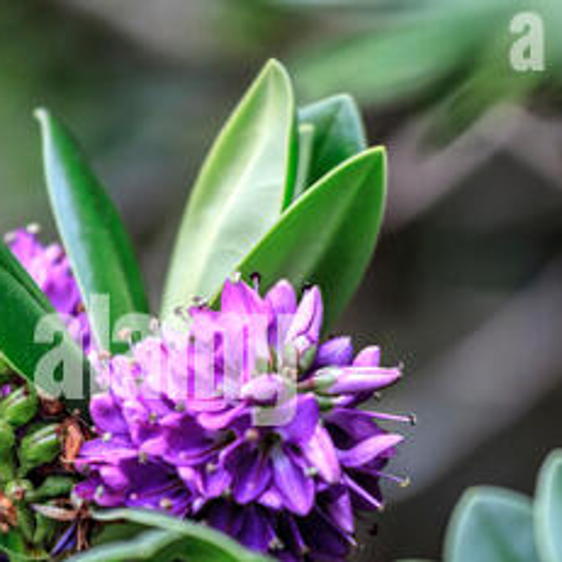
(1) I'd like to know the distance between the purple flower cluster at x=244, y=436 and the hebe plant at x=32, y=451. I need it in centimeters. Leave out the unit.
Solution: 3.3
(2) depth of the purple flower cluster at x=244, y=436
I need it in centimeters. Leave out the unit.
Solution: 26.1
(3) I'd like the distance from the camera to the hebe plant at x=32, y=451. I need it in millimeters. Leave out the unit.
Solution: 271
